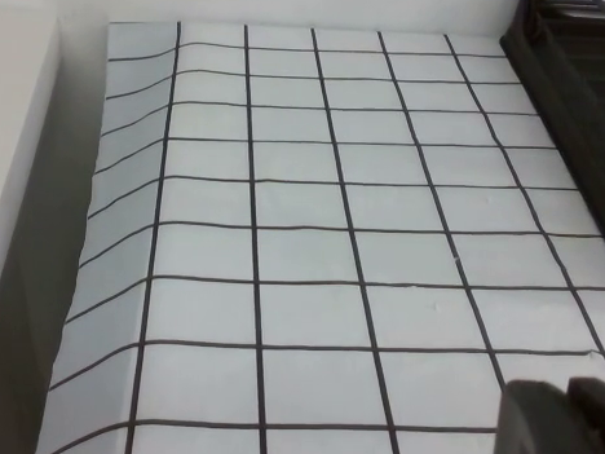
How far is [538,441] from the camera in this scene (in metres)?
0.096

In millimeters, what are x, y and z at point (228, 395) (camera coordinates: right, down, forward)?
(-29, 67, 310)

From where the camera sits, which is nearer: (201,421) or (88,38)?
(201,421)

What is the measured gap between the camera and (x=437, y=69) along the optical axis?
56.3cm

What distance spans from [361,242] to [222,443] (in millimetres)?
141

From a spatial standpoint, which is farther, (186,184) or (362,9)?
(362,9)

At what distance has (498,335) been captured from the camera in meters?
0.355

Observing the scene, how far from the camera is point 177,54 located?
1.776 feet

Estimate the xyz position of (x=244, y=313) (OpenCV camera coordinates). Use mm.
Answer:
(-25, 38, 347)

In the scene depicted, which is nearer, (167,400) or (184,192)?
(167,400)

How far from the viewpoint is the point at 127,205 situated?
0.408 m

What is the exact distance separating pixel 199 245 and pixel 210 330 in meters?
0.058

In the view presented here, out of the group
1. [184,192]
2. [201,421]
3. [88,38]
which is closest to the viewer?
[201,421]

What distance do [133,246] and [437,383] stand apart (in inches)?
6.15

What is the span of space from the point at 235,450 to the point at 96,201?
183mm

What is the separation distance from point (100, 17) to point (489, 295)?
0.362 metres

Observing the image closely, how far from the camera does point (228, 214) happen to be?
1.323ft

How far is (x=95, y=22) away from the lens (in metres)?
0.579

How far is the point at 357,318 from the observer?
0.353 m

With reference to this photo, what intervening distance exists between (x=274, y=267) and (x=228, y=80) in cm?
18.8

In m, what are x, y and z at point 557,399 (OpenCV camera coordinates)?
(0.034, 0.023, 0.106)

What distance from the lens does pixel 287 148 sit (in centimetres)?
46.0

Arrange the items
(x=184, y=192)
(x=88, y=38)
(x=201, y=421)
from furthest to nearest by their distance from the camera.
1. (x=88, y=38)
2. (x=184, y=192)
3. (x=201, y=421)
